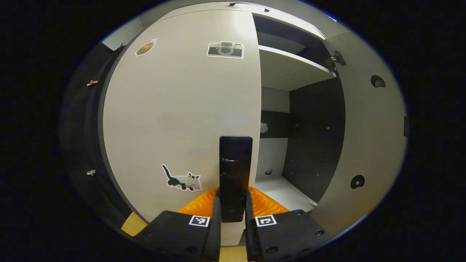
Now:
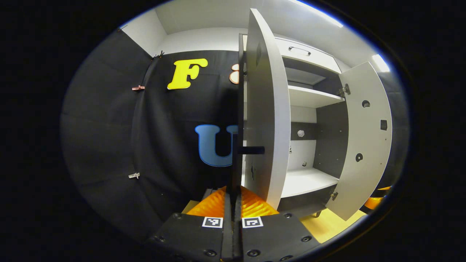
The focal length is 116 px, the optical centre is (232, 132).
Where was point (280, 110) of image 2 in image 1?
moved
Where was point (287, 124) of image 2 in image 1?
moved
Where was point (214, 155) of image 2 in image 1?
hidden
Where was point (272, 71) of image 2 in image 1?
moved
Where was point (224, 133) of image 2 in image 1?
hidden
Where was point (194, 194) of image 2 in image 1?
hidden
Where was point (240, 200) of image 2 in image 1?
on the gripper
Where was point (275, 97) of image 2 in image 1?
moved
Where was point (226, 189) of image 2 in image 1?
on the gripper
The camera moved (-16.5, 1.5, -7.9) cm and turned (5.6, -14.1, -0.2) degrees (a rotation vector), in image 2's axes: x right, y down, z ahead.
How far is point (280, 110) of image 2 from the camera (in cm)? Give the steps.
Match in image 1: it moved, so can't triangulate
Depth by eye ≈ 10.3 cm
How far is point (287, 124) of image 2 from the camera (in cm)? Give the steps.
Match in image 1: it moved, so can't triangulate
Depth by eye ≈ 10.2 cm
